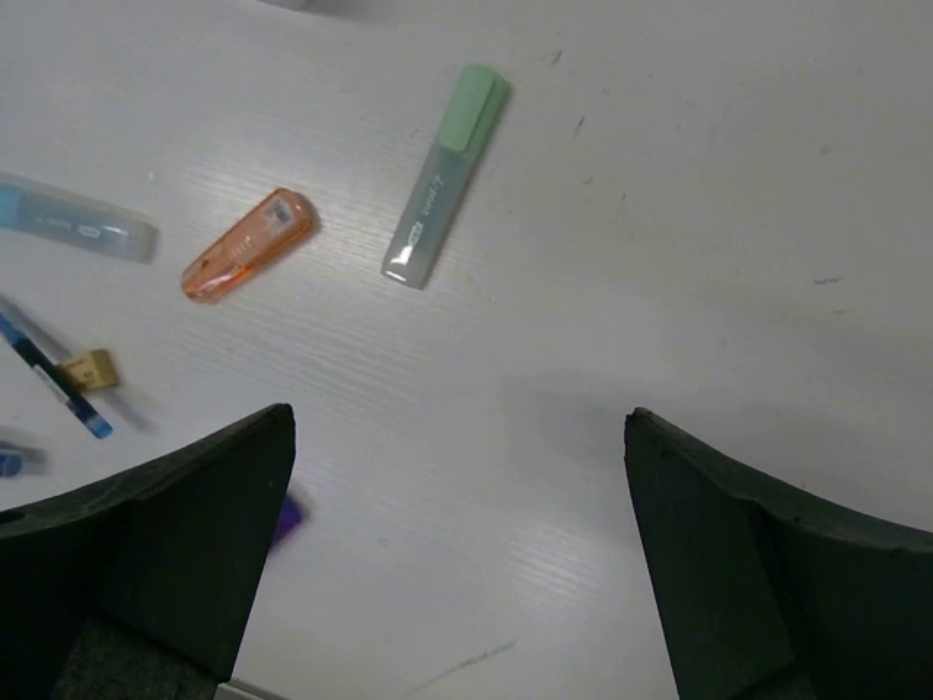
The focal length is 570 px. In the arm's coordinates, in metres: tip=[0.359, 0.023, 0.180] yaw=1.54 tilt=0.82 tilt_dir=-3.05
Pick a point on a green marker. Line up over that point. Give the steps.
Green marker: at (481, 94)
Spot straight below the gripper: (508, 364)
Offset right in the image ≈ -0.013 m
Offset up in the image ≈ 0.140 m
Image right, in the arm's axes = (cos(yaw), sin(yaw)) = (cos(1.54), sin(1.54)) = (0.031, 1.000)
Image up, in the arm's axes = (-sin(yaw), cos(yaw)) = (-1.000, 0.031)
Move = offset right × image right + offset up × image up = -0.013 × (0.031, 1.000) + 0.140 × (-1.000, 0.031) = (-0.140, -0.009) m
Goal = tip + move = (0.359, 0.023) + (-0.140, -0.009) = (0.219, 0.014) m
Length of the move = √((-0.140)² + (-0.009)²) = 0.140 m
Lined up to begin with (within 0.02 m)? 0.140 ≥ 0.02, so no
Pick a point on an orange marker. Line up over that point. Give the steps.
Orange marker: at (280, 222)
Spot straight below the gripper: (508, 364)
Offset right in the image ≈ -0.121 m
Offset up in the image ≈ 0.076 m
Image right, in the arm's axes = (cos(yaw), sin(yaw)) = (cos(1.54), sin(1.54)) = (0.031, 1.000)
Image up, in the arm's axes = (-sin(yaw), cos(yaw)) = (-1.000, 0.031)
Move = offset right × image right + offset up × image up = -0.121 × (0.031, 1.000) + 0.076 × (-1.000, 0.031) = (-0.080, -0.119) m
Goal = tip + move = (0.359, 0.023) + (-0.080, -0.119) = (0.279, -0.096) m
Length of the move = √((-0.080)² + (-0.119)²) = 0.143 m
Lined up to begin with (within 0.02 m)? 0.143 ≥ 0.02, so no
